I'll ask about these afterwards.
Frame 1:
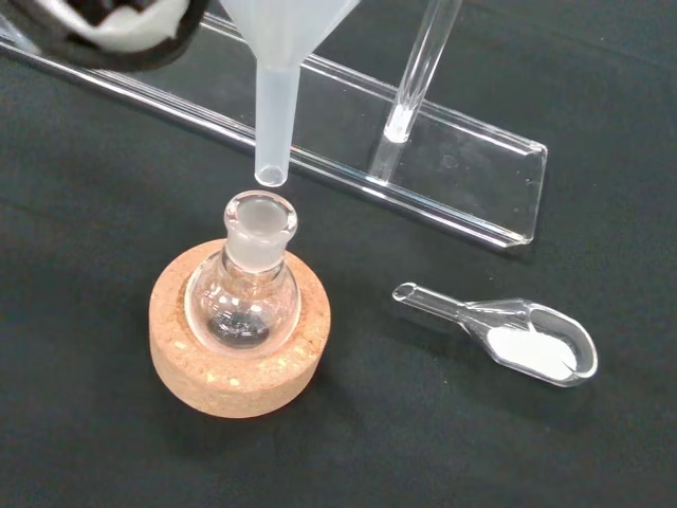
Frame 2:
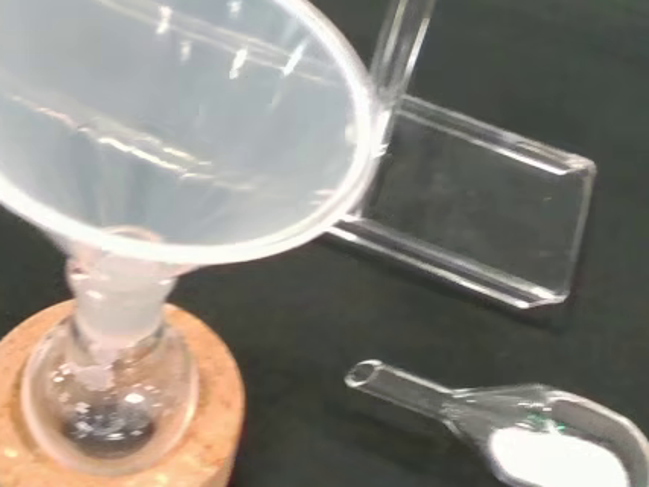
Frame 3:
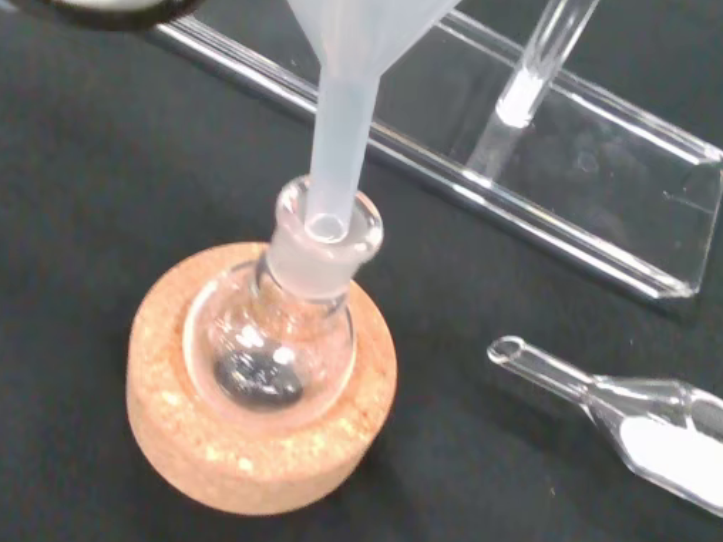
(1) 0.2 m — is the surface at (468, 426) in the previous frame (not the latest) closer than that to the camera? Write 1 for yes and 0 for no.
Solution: 0
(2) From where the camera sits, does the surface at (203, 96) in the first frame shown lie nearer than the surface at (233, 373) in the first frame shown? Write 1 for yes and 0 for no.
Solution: 0
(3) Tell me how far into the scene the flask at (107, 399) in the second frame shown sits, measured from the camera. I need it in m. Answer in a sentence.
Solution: The flask at (107, 399) in the second frame shown has a depth from the camera of 0.256 m.
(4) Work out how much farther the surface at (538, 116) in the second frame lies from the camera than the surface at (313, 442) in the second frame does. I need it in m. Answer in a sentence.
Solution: Compared with the surface at (313, 442) in the second frame, the surface at (538, 116) in the second frame is farther from the lens by 0.152 m.
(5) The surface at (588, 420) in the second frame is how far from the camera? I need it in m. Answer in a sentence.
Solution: The estimated depth of the surface at (588, 420) in the second frame from the camera is 0.314 m.
